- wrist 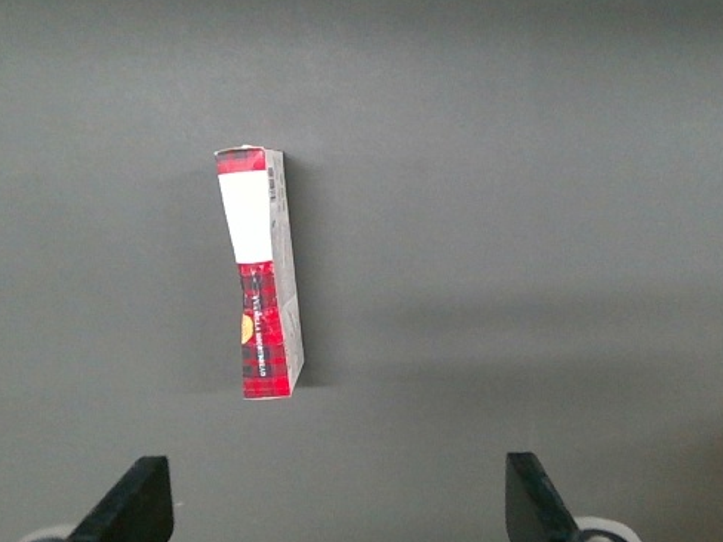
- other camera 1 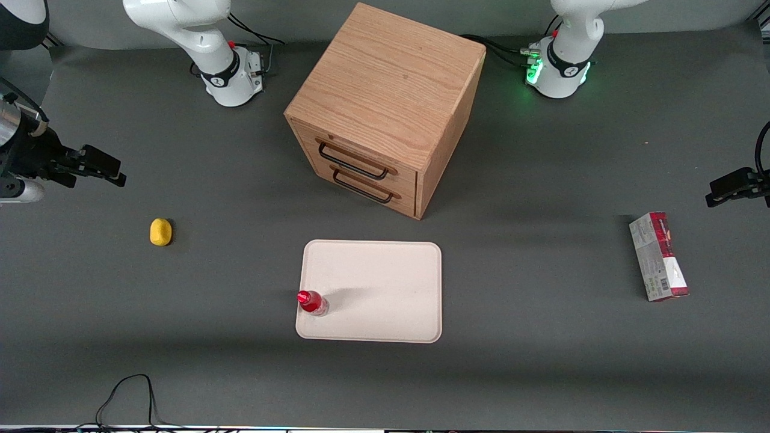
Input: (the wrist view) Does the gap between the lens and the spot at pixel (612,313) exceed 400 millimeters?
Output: Yes
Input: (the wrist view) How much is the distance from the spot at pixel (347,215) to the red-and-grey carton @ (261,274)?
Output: Roughly 109 millimeters
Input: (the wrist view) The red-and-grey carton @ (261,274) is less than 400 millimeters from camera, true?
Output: No
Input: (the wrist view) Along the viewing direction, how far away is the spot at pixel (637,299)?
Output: Roughly 547 millimeters
